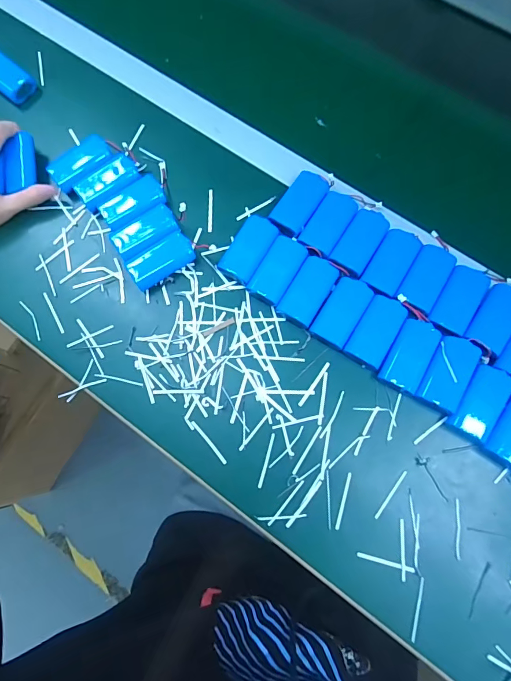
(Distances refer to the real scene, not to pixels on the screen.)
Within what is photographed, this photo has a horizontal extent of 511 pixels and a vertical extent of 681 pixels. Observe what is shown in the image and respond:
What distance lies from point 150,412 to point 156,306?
0.108 meters

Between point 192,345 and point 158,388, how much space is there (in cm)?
5.4

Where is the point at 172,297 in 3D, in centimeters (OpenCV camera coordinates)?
(-8.6, -4.4, 41.4)

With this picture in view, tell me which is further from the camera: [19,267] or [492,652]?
[19,267]

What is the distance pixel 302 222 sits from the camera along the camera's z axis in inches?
16.28

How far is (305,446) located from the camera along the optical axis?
14.98 inches

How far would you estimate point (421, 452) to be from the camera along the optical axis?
0.376 metres

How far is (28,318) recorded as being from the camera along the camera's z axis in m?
0.411

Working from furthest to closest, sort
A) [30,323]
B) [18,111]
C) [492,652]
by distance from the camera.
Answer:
[18,111] > [30,323] > [492,652]

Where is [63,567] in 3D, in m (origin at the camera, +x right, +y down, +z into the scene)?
(-0.463, 0.547, 0.961)

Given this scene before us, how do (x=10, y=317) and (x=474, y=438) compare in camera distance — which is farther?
(x=10, y=317)

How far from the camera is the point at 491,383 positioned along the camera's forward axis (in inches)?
14.93

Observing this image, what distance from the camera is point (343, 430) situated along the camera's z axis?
38.2 centimetres

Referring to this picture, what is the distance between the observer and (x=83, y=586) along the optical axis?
95.4 cm

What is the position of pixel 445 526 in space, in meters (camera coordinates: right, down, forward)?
(0.168, 0.164, 0.361)

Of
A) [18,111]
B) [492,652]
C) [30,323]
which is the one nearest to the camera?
[492,652]

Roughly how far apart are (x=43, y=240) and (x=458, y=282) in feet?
1.418

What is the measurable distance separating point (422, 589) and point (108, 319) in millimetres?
382

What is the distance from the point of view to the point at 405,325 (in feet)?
1.279

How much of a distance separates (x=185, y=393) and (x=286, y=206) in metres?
0.218

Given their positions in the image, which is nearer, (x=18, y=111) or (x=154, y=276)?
(x=154, y=276)

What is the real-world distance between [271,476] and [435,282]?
24.6 centimetres

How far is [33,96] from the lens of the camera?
1.546 ft
